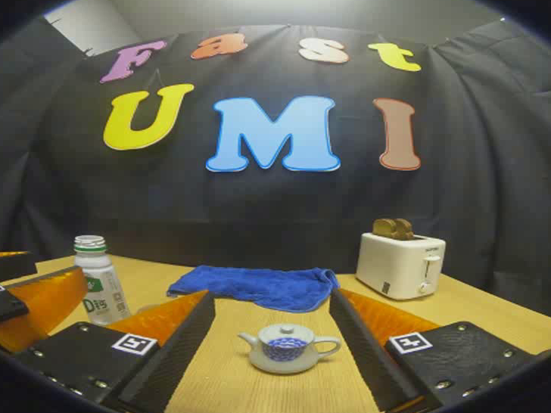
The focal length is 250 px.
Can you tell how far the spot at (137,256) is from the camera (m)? about 0.727 meters
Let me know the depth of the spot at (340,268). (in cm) about 69.0 centimeters
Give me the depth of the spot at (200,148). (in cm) about 69.6 centimeters
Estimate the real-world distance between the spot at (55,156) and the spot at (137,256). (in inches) about 20.5 inches
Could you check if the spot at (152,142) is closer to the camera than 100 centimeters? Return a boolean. true
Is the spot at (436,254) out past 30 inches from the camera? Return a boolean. false
